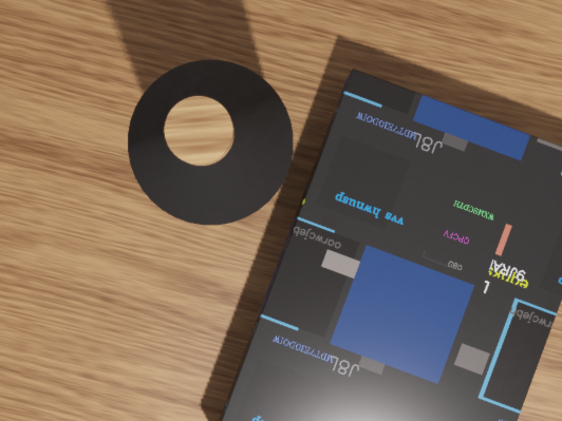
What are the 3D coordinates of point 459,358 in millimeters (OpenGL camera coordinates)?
(130, -108, -636)

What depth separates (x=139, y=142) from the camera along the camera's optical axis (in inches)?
17.24

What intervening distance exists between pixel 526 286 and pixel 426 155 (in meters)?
0.121

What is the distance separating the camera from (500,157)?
635 mm

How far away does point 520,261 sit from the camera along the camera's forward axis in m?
0.636

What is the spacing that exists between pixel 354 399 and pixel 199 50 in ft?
0.973

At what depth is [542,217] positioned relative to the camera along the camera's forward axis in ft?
2.085

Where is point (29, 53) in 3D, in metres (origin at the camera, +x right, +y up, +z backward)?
(-0.201, 0.126, -0.685)

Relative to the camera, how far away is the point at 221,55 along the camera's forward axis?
2.255ft

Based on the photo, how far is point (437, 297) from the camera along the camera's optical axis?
0.635 meters

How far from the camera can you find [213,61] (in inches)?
17.81

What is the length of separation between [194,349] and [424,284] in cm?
19.1

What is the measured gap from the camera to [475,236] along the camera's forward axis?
635mm

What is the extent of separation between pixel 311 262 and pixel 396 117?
12.3 centimetres

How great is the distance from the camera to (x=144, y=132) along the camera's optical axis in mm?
433

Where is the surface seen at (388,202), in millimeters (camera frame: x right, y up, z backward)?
(79, 6, -634)
